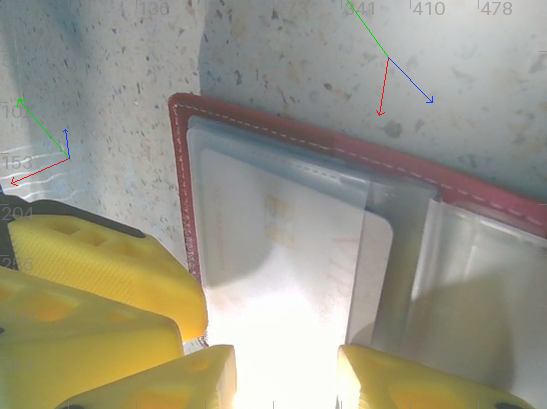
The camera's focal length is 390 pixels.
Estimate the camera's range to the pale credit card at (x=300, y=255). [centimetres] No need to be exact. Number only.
9
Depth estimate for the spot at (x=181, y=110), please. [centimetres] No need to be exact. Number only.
12
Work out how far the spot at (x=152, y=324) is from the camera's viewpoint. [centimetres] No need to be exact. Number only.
9
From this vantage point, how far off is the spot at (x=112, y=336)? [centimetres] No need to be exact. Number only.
8
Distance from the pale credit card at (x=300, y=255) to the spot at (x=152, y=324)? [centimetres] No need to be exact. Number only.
4
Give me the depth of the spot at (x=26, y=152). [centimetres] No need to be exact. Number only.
33
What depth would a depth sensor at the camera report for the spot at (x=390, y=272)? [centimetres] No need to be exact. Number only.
7
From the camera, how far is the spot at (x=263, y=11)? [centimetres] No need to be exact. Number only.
9
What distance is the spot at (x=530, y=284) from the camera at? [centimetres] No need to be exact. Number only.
6
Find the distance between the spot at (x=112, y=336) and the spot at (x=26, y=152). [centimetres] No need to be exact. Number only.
31
